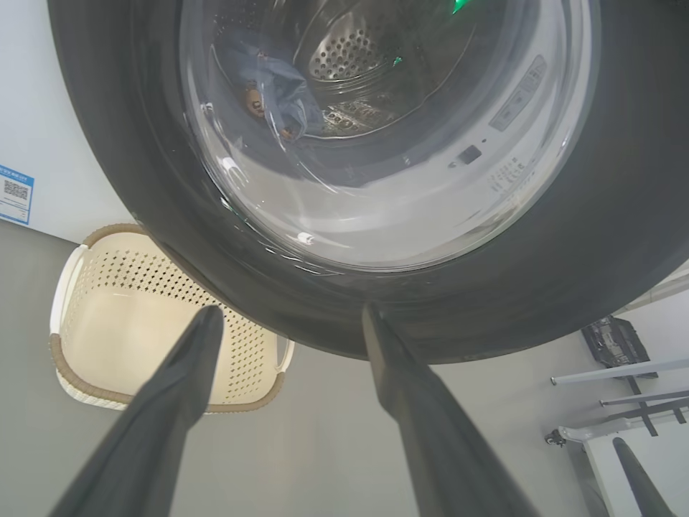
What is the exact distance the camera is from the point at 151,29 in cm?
24.5

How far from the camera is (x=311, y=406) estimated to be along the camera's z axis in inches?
24.57

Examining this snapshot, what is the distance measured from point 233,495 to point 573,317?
46.0 cm

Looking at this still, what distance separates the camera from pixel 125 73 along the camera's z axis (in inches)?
10.03

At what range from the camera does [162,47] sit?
25.7cm

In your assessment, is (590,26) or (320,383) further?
(320,383)

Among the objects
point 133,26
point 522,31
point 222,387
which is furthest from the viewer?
point 222,387

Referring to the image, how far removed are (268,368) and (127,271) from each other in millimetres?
243

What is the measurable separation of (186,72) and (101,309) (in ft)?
1.186

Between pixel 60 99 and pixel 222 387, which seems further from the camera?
pixel 222 387

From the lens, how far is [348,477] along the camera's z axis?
60.4 cm

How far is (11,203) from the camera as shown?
0.383 meters

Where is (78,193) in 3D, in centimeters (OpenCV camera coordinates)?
(-31.4, -7.7, 38.2)

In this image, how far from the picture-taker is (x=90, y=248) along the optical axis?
0.376 m

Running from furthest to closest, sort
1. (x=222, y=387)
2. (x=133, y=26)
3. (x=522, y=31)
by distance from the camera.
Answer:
(x=222, y=387)
(x=522, y=31)
(x=133, y=26)

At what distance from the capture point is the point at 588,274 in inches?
10.83

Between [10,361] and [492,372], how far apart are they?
1.134 meters

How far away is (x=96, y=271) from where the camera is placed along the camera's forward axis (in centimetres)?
43.7

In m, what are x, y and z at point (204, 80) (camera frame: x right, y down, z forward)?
(-0.128, -0.164, 0.308)

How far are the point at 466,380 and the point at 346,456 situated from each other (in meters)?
0.489

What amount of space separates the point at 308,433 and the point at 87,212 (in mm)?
477

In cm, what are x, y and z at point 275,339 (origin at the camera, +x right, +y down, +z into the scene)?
(-9.8, 11.7, 49.9)

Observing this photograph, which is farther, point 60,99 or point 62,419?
point 62,419
